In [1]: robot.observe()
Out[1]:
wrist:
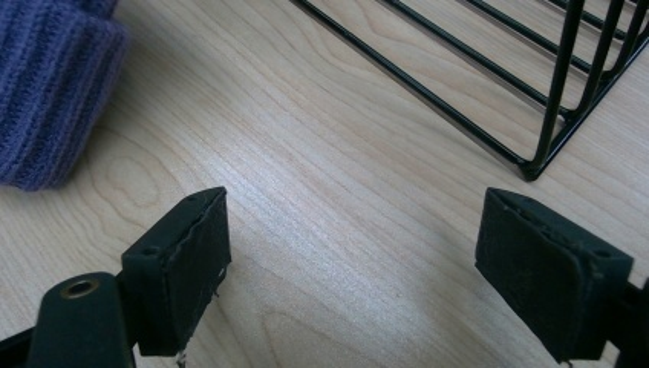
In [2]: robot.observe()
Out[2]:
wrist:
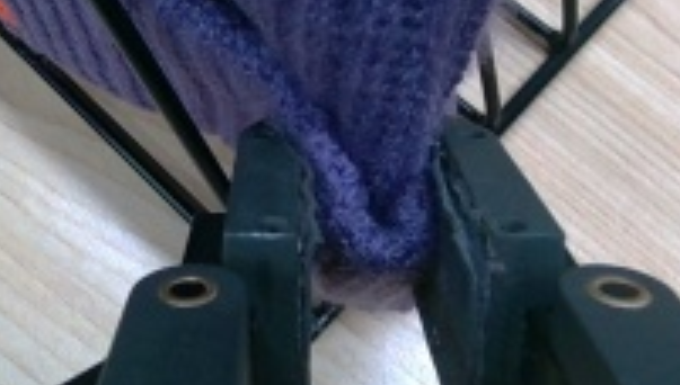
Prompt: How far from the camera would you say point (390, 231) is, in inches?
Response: 3.4 in

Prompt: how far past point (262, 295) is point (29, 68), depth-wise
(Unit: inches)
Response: 3.9 in

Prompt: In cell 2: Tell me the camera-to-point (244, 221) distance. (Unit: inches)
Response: 2.9 in

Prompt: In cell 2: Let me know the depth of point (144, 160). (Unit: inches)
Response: 6.6 in

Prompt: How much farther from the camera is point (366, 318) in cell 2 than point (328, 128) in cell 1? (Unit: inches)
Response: 1.2 in

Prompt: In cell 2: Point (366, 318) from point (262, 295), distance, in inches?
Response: 3.5 in

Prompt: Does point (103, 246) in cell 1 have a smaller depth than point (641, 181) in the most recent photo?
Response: yes

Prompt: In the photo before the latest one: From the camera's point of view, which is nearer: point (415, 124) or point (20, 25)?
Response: point (20, 25)

